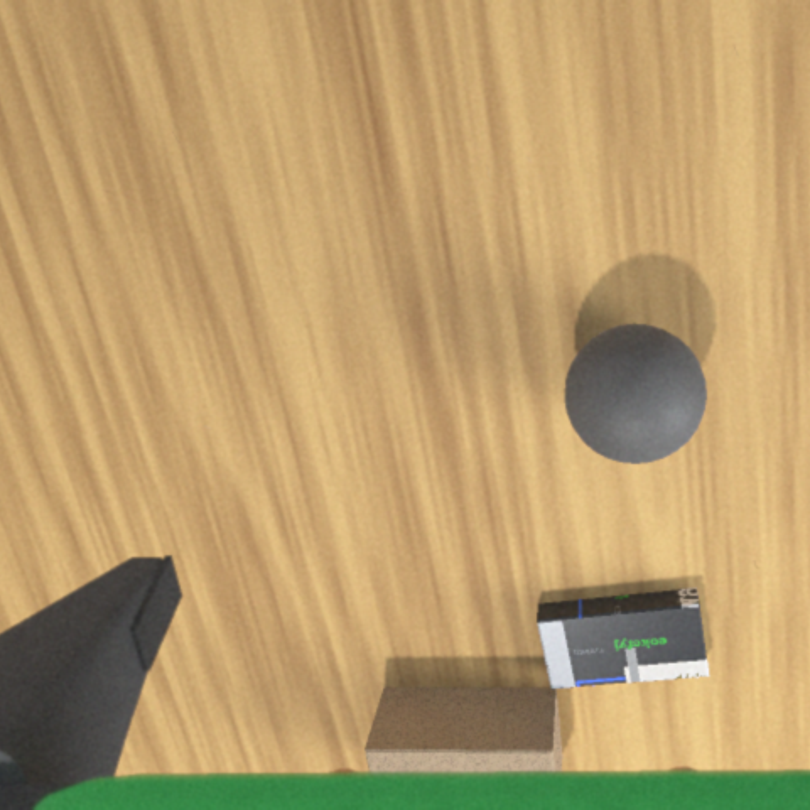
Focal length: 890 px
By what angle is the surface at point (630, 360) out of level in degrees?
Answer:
50
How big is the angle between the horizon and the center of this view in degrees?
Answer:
64
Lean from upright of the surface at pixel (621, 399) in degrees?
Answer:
68
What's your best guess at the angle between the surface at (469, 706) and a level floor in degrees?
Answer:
90
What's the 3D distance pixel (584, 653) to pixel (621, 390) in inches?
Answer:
4.7
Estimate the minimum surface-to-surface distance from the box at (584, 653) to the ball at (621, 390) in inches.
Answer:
2.6
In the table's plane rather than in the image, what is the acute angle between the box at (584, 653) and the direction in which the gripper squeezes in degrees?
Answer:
10
